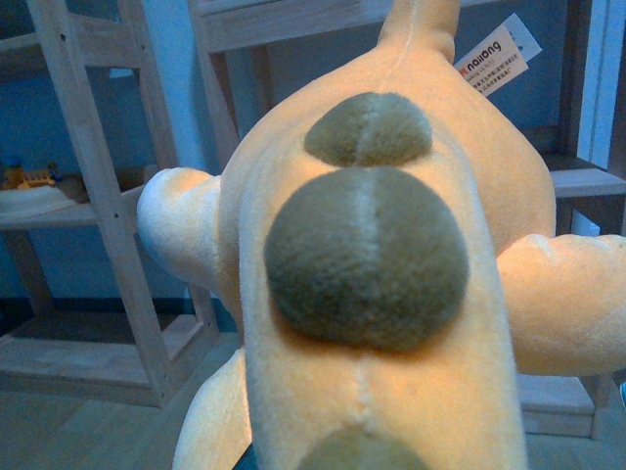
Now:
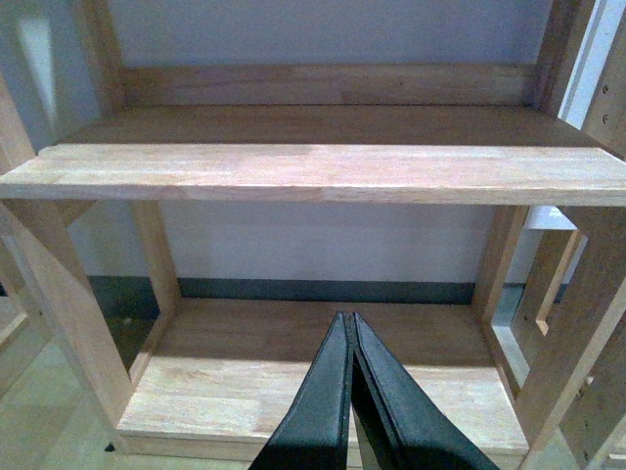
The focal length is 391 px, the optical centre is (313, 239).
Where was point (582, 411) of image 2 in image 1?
out of view
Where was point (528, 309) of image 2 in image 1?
out of view
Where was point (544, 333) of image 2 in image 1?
out of view
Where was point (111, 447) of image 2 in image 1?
out of view
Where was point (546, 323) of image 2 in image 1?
out of view
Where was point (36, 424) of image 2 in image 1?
out of view
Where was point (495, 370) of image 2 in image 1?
out of view
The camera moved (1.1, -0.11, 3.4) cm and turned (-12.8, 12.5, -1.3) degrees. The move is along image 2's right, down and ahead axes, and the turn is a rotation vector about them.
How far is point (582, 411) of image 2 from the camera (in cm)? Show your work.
Match in image 1: out of view, so can't triangulate
Depth by eye ≈ 61.2 cm
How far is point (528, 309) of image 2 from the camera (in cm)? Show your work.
Match in image 1: out of view, so can't triangulate
Depth by eye ≈ 79.7 cm
